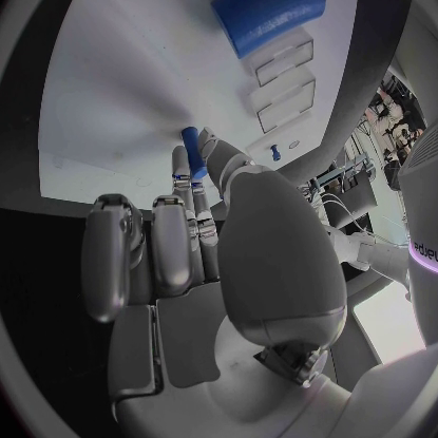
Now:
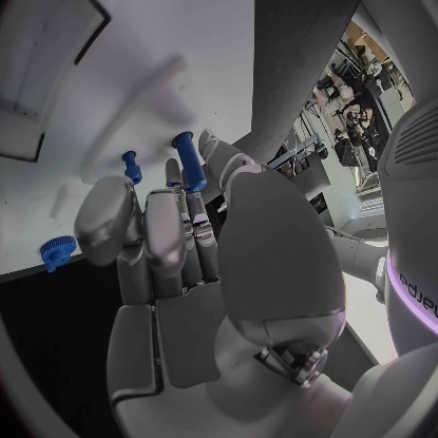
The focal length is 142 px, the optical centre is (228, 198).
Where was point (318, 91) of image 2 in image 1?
[368, 108]
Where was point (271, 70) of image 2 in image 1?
[337, 112]
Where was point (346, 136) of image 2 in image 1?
[396, 158]
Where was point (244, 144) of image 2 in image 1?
[312, 153]
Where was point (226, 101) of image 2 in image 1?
[314, 127]
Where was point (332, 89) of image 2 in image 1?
[382, 106]
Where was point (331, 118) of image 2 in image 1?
[381, 138]
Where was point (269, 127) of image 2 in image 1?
[329, 143]
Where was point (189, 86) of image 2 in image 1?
[305, 120]
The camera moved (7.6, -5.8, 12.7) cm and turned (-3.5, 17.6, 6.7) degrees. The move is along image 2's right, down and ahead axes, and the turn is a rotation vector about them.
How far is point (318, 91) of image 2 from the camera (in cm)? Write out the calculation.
Match in image 1: (368, 108)
Lens distortion: too large to triangulate
Estimated depth ~ 167.1 cm
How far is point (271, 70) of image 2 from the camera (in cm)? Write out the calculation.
Match in image 1: (337, 112)
Lens distortion: too large to triangulate
Estimated depth ~ 12.3 cm
